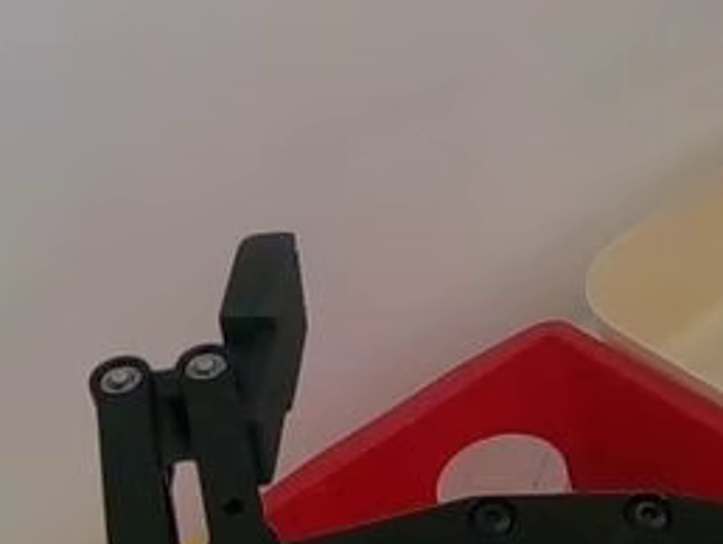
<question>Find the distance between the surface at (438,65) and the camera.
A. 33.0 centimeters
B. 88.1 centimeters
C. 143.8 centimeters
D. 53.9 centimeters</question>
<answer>D.</answer>
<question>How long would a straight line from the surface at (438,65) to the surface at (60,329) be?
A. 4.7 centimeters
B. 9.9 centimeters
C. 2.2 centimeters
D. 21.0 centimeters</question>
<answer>D.</answer>
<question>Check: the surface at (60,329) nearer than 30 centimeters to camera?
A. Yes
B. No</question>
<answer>B.</answer>
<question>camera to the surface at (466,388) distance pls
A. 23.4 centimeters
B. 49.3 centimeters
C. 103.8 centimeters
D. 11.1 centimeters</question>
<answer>B.</answer>
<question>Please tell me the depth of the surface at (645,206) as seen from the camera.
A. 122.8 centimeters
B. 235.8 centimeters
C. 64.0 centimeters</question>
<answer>C.</answer>
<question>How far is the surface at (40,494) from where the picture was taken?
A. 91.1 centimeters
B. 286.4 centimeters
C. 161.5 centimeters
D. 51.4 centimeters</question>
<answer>D.</answer>
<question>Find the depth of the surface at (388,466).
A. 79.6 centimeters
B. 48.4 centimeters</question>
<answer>B.</answer>
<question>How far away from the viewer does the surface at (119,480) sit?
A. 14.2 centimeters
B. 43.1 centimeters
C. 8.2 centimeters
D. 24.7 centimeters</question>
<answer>A.</answer>
